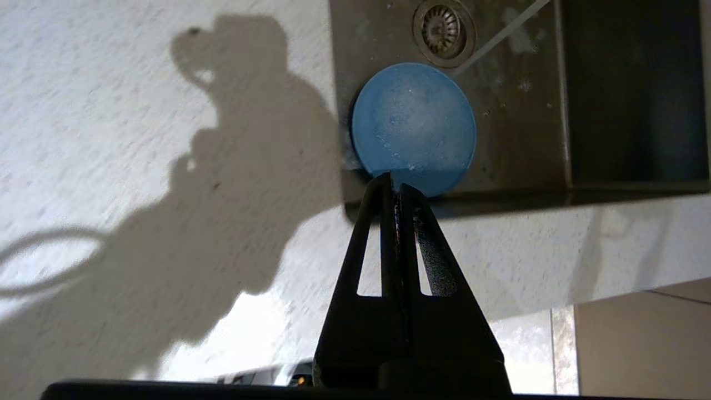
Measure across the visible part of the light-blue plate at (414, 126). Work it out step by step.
Actual size ~ 20.0 cm
Opposite edges: (352, 108), (475, 145)
Apparent size = sqrt((475 - 352)**2 + (145 - 108)**2) = 128 px
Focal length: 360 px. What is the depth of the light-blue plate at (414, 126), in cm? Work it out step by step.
Distance = focal length * actual size / apparent size = 360 * 20.0 / 128 = 56.2 cm
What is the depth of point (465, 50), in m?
0.597
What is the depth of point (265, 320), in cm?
27.2
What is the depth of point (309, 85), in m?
0.288
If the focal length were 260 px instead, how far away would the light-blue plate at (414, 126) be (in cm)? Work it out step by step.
Distance = focal length * actual size / apparent size = 260 * 20.0 / 128 = 40.6 cm
